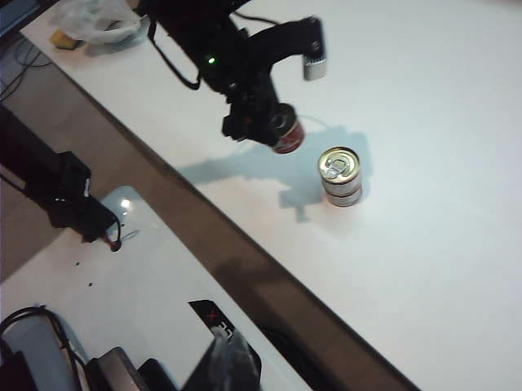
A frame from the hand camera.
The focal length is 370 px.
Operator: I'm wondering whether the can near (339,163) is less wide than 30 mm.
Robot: no
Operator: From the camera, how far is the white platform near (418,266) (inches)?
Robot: 18.1 in
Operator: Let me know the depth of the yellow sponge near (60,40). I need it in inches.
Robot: 36.5 in
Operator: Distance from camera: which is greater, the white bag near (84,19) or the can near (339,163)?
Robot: the white bag
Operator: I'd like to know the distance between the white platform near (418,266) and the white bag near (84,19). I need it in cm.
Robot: 83.7 cm
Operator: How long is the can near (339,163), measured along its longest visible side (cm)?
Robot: 8.3 cm
